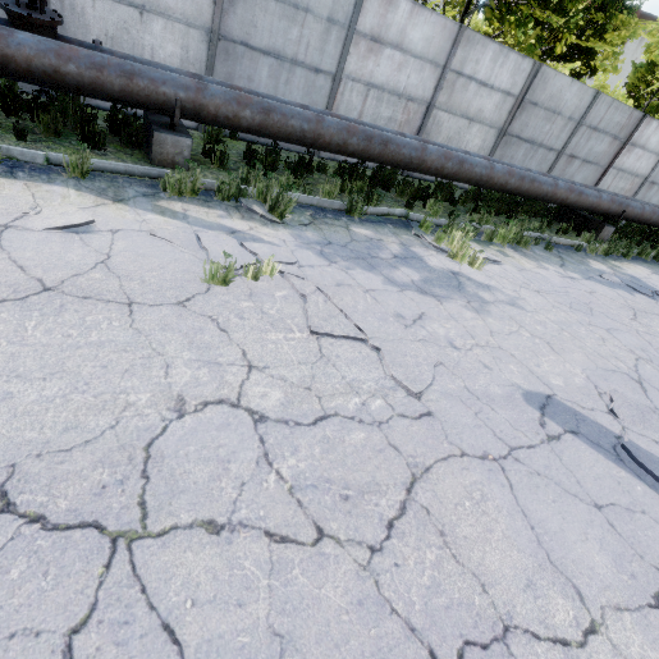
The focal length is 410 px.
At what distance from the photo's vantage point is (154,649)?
1.63 metres

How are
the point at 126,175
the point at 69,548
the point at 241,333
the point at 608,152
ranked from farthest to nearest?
1. the point at 608,152
2. the point at 126,175
3. the point at 241,333
4. the point at 69,548

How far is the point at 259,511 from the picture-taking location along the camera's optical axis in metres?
2.23

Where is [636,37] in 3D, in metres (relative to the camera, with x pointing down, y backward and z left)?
(-10.00, -14.13, -10.48)

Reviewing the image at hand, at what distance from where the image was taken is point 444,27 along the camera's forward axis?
971 cm

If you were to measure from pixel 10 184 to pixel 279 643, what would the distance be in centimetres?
503

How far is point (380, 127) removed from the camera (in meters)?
8.55

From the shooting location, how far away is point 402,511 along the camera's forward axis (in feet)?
8.31

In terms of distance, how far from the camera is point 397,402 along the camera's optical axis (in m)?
3.36

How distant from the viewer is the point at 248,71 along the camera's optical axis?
336 inches

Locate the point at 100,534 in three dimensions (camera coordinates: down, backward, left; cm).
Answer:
(94, -188, 106)

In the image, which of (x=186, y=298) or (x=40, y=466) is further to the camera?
(x=186, y=298)

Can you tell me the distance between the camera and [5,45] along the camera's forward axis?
4.66m

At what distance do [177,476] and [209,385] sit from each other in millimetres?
736

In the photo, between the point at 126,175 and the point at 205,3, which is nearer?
the point at 126,175

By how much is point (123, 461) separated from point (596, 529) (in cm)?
310

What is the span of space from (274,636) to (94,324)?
2.34m

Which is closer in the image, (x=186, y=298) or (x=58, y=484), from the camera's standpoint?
(x=58, y=484)

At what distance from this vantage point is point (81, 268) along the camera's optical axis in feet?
11.4

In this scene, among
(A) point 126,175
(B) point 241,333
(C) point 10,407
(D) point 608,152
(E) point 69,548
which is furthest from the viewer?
(D) point 608,152

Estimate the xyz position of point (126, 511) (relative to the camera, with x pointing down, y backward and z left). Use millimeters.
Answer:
(889, -2000, 1002)

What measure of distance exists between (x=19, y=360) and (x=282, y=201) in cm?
410

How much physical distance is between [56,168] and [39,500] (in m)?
4.69
